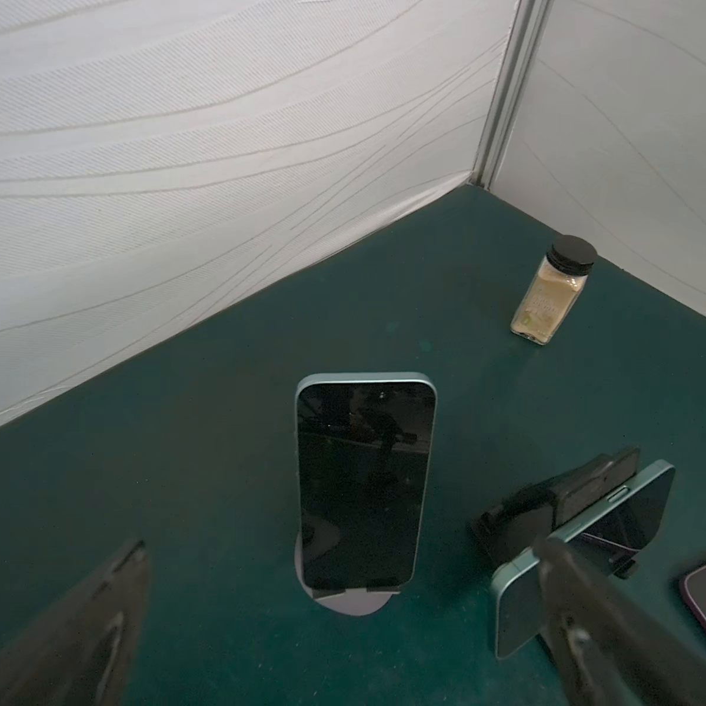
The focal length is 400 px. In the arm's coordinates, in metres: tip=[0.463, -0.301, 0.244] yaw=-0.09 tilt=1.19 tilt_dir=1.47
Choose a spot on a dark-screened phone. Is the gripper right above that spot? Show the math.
Dark-screened phone: at (365, 483)
Spot straight below the gripper: (331, 660)
Error right in the image ≈ 0.017 m
Error up in the image ≈ 0.064 m
Image right, in the arm's axes = (cos(yaw), sin(yaw)) = (cos(-0.09), sin(-0.09)) = (0.996, -0.090)
Image up, in the arm's axes = (-sin(yaw), cos(yaw)) = (0.090, 0.996)
Move = error right * image right + error up * image up = 0.017 * (0.996, -0.090) + 0.064 * (0.090, 0.996) = (0.023, 0.062) m
New position = tip + move = (0.463, -0.301) + (0.023, 0.062) = (0.486, -0.239) m
Length of the move = sqrt(0.023^2 + 0.062^2) = 0.066 m
Lined up (within 0.02 m)? 0.066 >= 0.02, so no
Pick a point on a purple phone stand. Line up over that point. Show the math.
Purple phone stand: at (349, 605)
Spot straight below the gripper: (331, 660)
Error right in the image ≈ 0.013 m
Error up in the image ≈ 0.030 m
Image right, in the arm's axes = (cos(yaw), sin(yaw)) = (cos(-0.09), sin(-0.09)) = (0.996, -0.090)
Image up, in the arm's axes = (-sin(yaw), cos(yaw)) = (0.090, 0.996)
Move = error right * image right + error up * image up = 0.013 * (0.996, -0.090) + 0.030 * (0.090, 0.996) = (0.016, 0.029) m
New position = tip + move = (0.463, -0.301) + (0.016, 0.029) = (0.479, -0.272) m
Length of the move = sqrt(0.016^2 + 0.029^2) = 0.033 m
Lined up before moving (within 0.02 m)? 0.033 >= 0.02, so no
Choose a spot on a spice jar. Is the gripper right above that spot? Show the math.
Spice jar: at (553, 290)
Spot straight below the gripper: (331, 660)
Error right in the image ≈ 0.218 m
Error up in the image ≈ 0.265 m
Image right, in the arm's axes = (cos(yaw), sin(yaw)) = (cos(-0.09), sin(-0.09)) = (0.996, -0.090)
Image up, in the arm's axes = (-sin(yaw), cos(yaw)) = (0.090, 0.996)
Move = error right * image right + error up * image up = 0.218 * (0.996, -0.090) + 0.265 * (0.090, 0.996) = (0.241, 0.244) m
New position = tip + move = (0.463, -0.301) + (0.241, 0.244) = (0.704, -0.057) m
Length of the move = sqrt(0.241^2 + 0.244^2) = 0.343 m
Lined up (within 0.02 m)? 0.343 >= 0.02, so no
